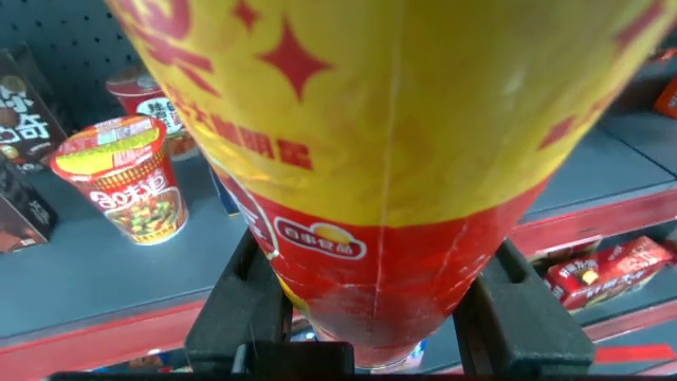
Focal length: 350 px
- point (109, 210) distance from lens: 30.6 cm
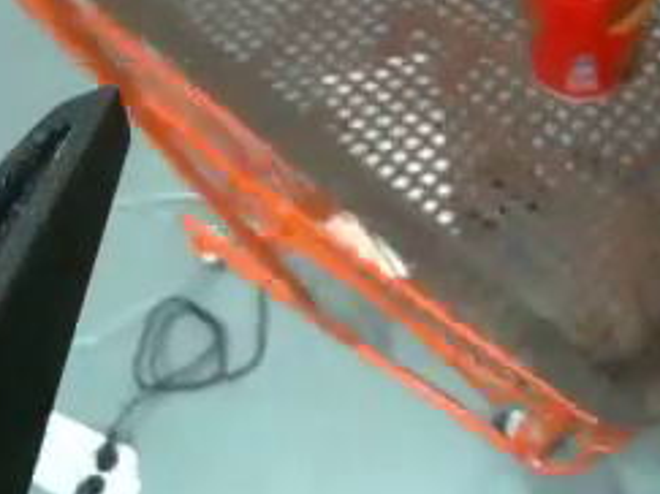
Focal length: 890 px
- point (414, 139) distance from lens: 52.8 cm
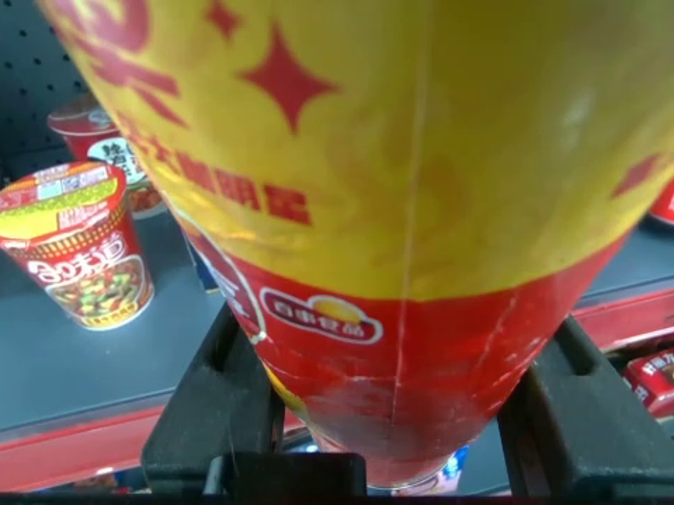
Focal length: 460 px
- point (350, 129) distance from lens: 3.4 cm
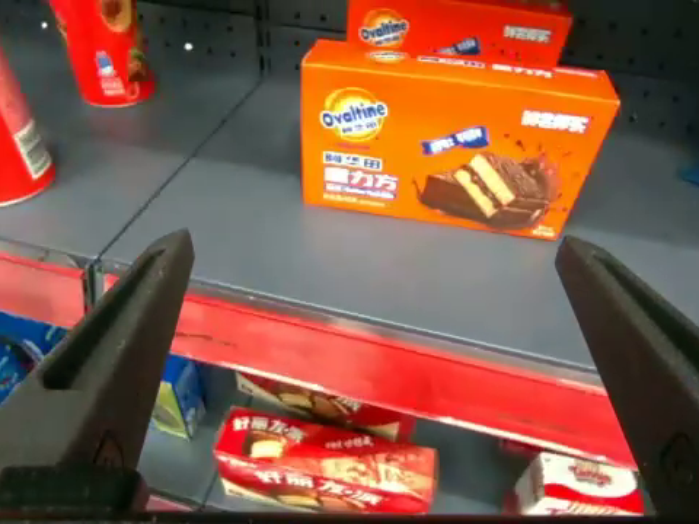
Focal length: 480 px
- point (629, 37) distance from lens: 41.2 cm
